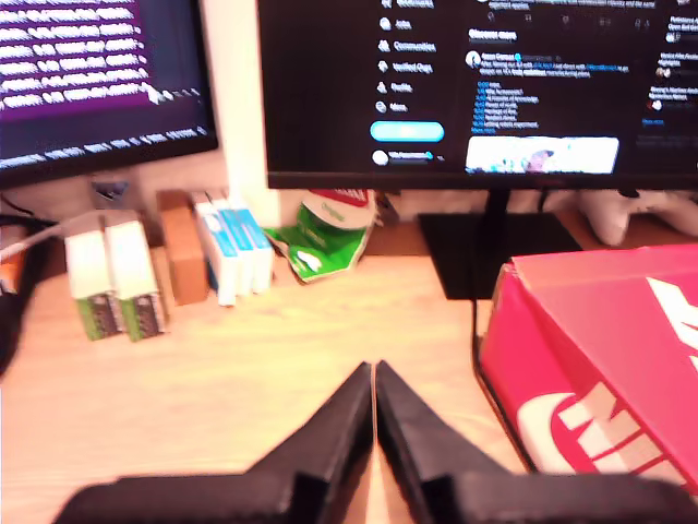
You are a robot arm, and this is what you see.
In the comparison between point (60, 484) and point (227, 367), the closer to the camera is point (60, 484).
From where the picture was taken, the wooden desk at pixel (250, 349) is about 45.2 cm away.
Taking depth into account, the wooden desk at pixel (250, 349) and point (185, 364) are 5.6 cm apart.
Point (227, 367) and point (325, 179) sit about 20.0 cm from each other.
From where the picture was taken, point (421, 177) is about 48.7 cm away.
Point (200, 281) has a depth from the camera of 49.2 cm.
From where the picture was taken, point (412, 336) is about 47.6 cm away.
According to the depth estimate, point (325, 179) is 48.4 cm from the camera.
